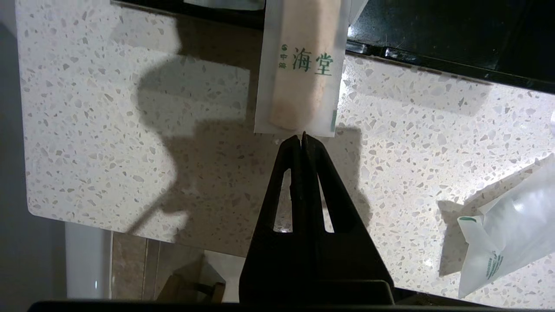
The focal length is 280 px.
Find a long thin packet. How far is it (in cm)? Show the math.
Pixel: (301, 65)
Edges: (260, 62), (342, 69)
Size in pixels = √((342 − 260)² + (69 − 62)²) = 82 px
Real size ≈ 3.5 cm
Depth = focal length × real size ÷ size in pixels = 280 × 3.5 ÷ 82 = 12.0 cm
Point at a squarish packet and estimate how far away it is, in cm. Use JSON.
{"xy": [507, 229], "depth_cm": 15.7}
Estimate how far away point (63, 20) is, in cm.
15.6
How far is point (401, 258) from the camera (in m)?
0.199
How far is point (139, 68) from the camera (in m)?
0.164
